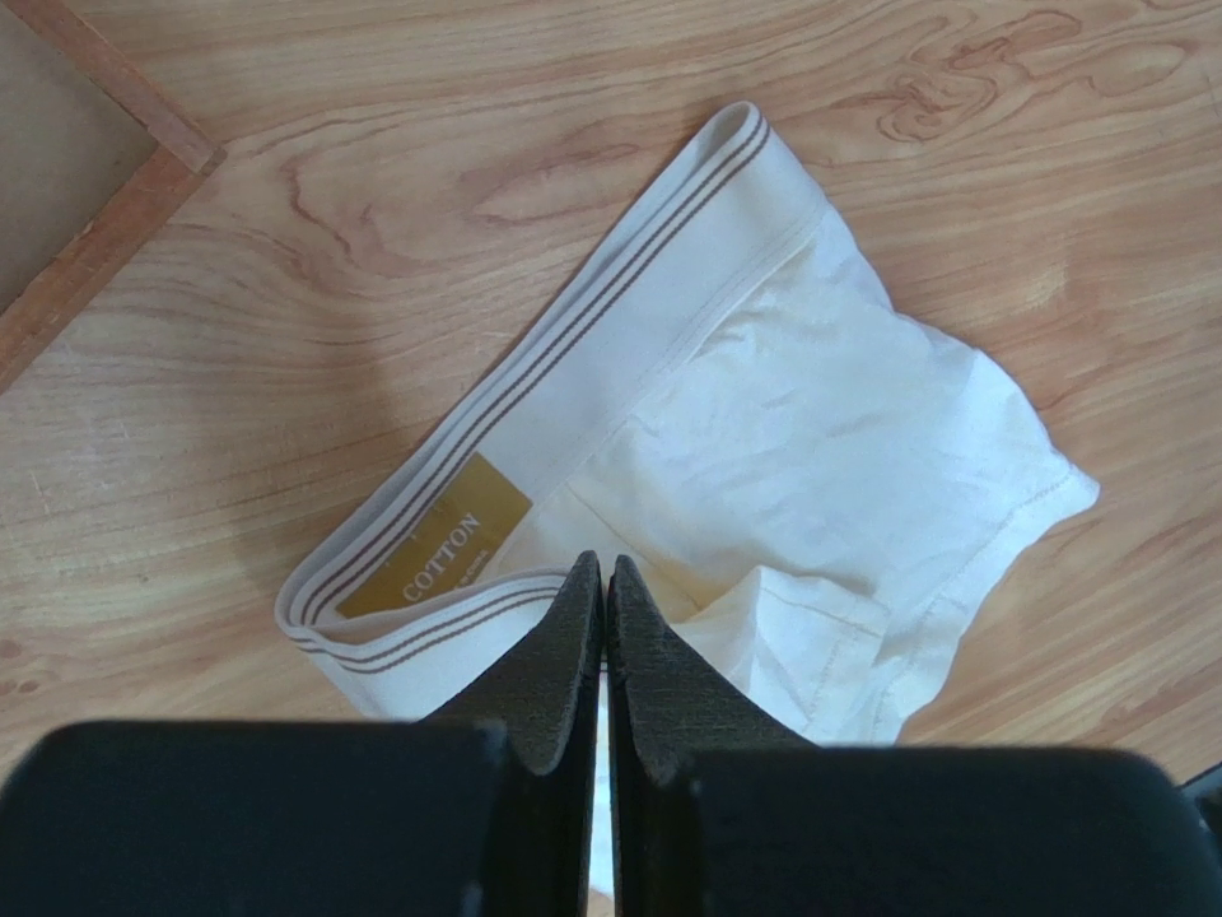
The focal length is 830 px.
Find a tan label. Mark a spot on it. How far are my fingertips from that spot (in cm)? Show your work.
Where the fingertips would meet: pixel (605, 572), depth ≈ 14.9 cm
Tan label: pixel (434, 564), depth ≈ 23.5 cm
Ahead = object depth − fingertip depth = 23.5 − 14.9 = 8.6 cm
Right of the fingertips ≈ -4.9 cm
Down from the fingertips ≈ 0.9 cm
Total distance = √(ahead² + right² + down²) = √(8.6² + (-4.9)² + 0.9²) = 9.9 cm
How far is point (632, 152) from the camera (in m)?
0.221
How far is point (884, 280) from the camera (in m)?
0.264
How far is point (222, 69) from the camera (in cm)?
18.0
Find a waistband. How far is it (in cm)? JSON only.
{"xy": [587, 363], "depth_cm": 23.4}
